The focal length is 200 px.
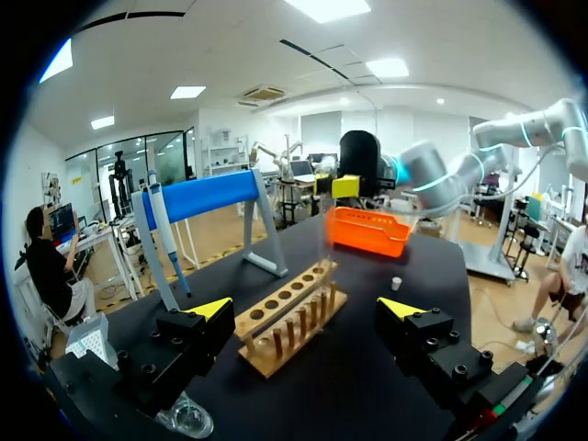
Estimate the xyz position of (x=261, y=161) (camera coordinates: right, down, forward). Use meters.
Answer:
(-1.187, -1.927, 5.138)

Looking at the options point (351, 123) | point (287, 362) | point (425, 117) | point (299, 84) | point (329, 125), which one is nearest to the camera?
point (287, 362)

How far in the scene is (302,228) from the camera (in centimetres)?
80.7

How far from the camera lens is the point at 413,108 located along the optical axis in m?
3.62

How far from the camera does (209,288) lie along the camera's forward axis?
0.44 m

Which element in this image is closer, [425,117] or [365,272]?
[365,272]

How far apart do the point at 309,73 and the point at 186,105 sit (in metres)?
2.83

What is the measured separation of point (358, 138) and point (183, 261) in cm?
238.8

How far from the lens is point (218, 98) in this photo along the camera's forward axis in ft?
10.87

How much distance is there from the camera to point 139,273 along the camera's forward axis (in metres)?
1.70

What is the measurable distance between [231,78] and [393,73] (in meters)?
2.76

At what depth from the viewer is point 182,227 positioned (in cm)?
312.0

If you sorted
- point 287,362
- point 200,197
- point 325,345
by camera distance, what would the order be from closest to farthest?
point 287,362
point 325,345
point 200,197

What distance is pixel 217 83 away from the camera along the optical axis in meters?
2.52

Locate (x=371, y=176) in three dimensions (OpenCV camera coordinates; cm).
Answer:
(10.8, -8.5, 29.1)

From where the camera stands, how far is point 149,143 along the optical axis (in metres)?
3.73

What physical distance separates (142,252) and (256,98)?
390.4 centimetres

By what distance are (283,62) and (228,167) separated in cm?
298.6

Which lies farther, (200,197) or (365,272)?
(365,272)

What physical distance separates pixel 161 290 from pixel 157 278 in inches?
0.89

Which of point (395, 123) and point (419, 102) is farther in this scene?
point (395, 123)

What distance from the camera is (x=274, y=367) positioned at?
239 millimetres

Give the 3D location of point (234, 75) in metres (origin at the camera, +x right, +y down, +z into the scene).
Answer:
(-1.166, -2.605, 2.371)
